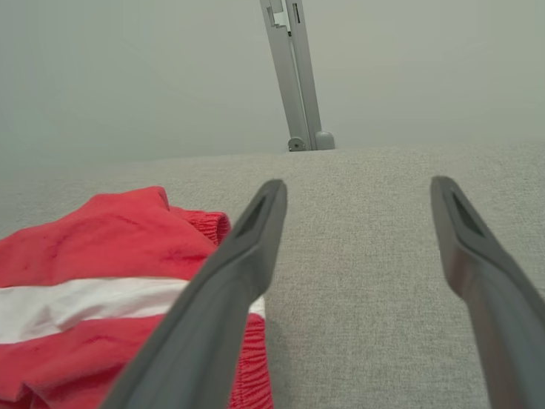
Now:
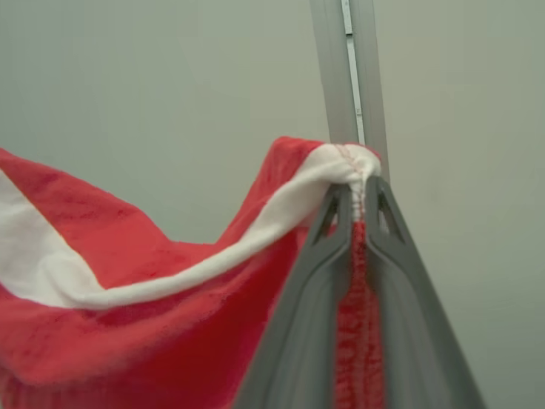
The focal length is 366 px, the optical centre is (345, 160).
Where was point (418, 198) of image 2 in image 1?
[332, 0]
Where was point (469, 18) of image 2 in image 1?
out of view
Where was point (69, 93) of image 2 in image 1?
out of view
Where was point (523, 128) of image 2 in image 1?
out of view
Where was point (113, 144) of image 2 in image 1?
out of view
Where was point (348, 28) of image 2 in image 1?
out of view
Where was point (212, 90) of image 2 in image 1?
out of view
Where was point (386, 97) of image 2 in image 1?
out of view
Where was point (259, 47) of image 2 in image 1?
out of view
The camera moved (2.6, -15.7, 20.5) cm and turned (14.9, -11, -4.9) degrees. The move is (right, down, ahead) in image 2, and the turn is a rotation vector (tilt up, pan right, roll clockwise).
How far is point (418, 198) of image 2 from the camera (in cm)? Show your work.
Match in image 1: (332, 0)
Lens distortion: small
With the camera's turn undone = (332, 0) rotated by (-14.9, 11, 4.9) degrees = (410, 105)
Parallax in y = 105 - 198 = -93 px
Pixels from centre = 105 - 160 = -55 px
Depth = (focal length × move down - pixels from centre × move ahead) / parallax = (366 × (-15.7) - (-55) × 20.5) / (-93) = (-5746.2 - (-1127.5)) / (-93) = -4618.7 / (-93) = 49.7 cm
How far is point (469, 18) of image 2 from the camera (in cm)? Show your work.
Match in image 1: out of view, so can't triangulate
Depth by eye ≈ 41.7 cm
